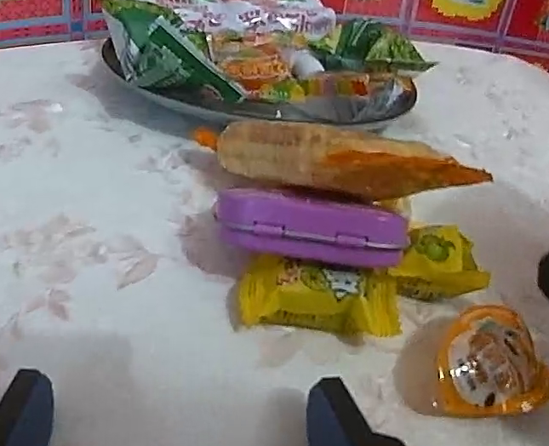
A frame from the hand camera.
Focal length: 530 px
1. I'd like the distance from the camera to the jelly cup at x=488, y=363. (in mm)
131 millimetres
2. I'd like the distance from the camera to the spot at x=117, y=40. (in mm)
219 millimetres
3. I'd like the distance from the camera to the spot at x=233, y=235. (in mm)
147 millimetres
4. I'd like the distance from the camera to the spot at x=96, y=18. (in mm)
335 millimetres
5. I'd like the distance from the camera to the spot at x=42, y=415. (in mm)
101 millimetres
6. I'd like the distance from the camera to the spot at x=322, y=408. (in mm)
110 millimetres
